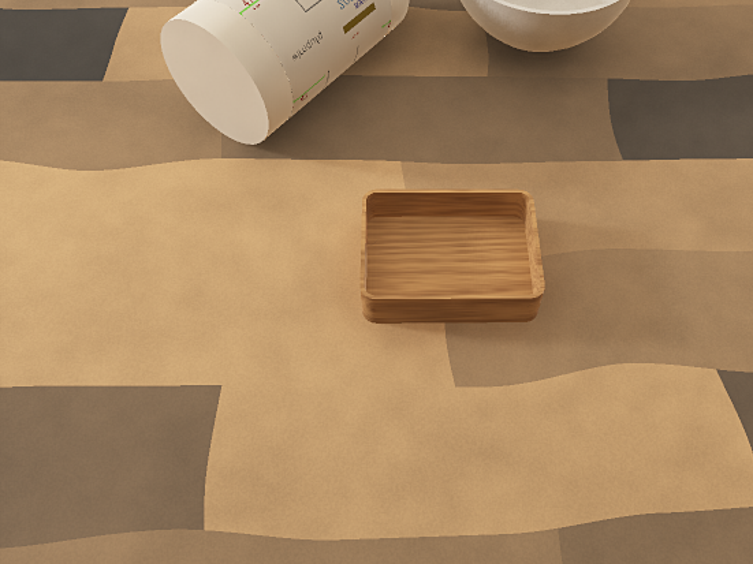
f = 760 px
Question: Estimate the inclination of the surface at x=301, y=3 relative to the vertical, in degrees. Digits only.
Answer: 55

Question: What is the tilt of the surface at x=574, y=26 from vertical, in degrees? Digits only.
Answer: 11

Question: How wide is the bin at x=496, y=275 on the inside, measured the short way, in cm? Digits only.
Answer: 4.9

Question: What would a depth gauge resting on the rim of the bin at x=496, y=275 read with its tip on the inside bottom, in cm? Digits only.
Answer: 1.5

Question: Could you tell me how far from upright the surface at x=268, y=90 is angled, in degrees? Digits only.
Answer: 17

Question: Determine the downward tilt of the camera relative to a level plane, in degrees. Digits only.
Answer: 55

